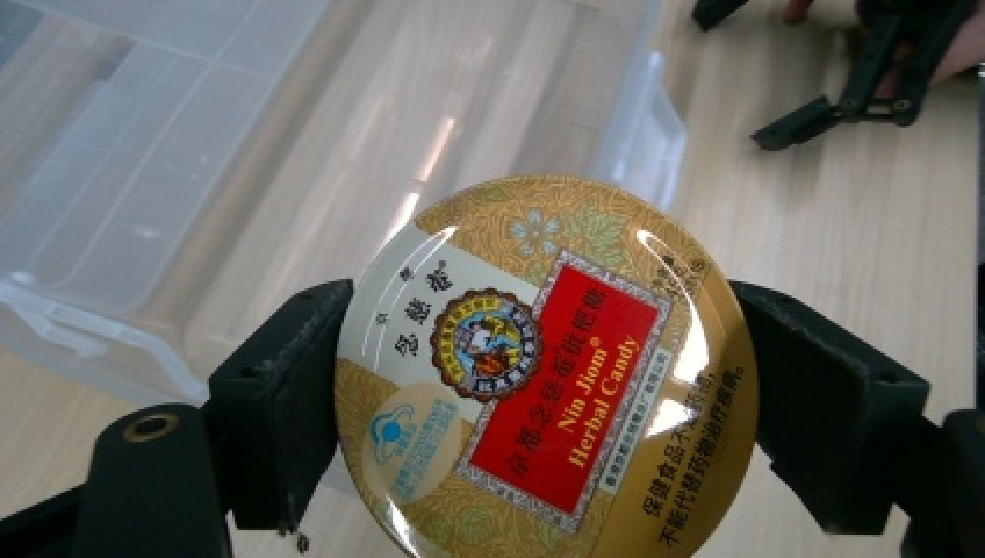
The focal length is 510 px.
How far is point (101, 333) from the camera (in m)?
0.268
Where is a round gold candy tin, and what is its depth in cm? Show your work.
Location: (549, 396)
Endpoints: (338, 366), (753, 366)
Size in the image = 753 − 338 = 415 px
Actual size ≈ 6.7 cm
Distance = focal length × actual size ÷ size in the image = 510 × 6.7 ÷ 415 = 8.2 cm
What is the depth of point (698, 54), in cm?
32.9
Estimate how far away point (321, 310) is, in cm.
8.3
